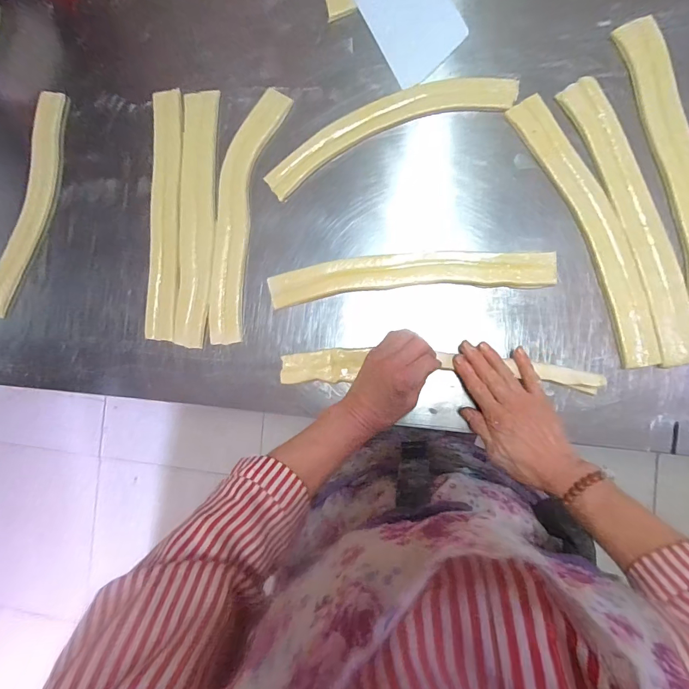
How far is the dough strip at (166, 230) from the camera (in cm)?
54.1
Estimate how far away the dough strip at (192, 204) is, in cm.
53.3
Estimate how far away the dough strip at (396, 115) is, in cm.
49.5
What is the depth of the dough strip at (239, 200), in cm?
52.2
